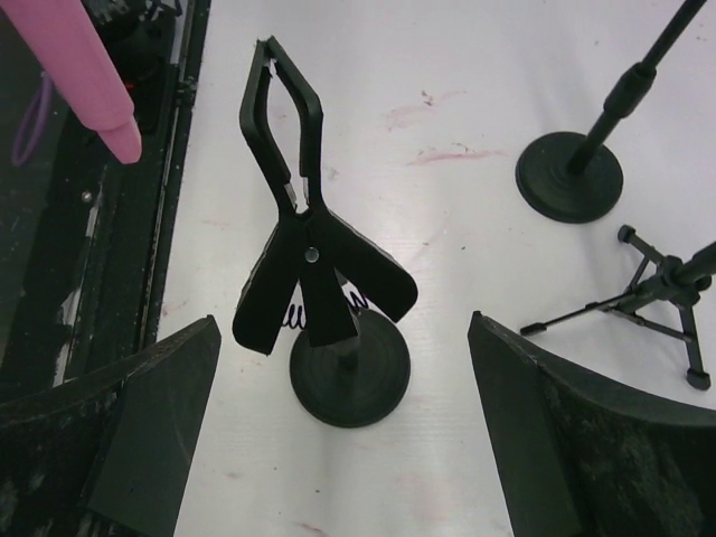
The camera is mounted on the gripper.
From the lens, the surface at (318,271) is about 11.9 centimetres away.
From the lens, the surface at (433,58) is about 54.7 centimetres away.
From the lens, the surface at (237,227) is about 46.4 centimetres away.
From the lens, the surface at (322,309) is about 12.3 centimetres away.
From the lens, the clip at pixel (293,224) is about 11.2 centimetres away.
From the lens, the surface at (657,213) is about 45.7 centimetres away.
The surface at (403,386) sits 39.1 centimetres from the camera.
